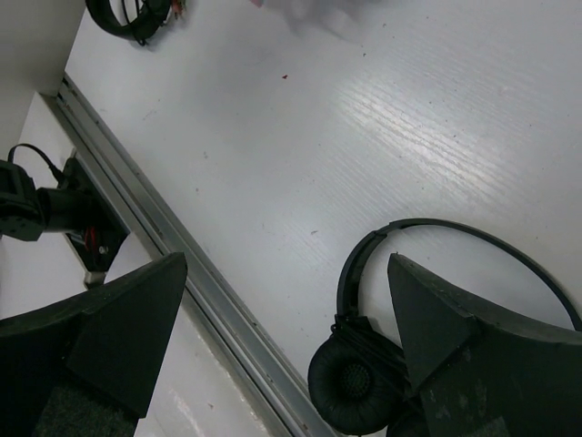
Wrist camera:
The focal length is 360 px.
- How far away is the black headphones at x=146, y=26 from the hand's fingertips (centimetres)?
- Looks like 41.6 cm.
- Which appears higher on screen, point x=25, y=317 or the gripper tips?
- In the image, the gripper tips appear higher than point x=25, y=317.
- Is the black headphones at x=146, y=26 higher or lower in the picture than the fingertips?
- In the picture, the black headphones at x=146, y=26 appears higher than the fingertips.
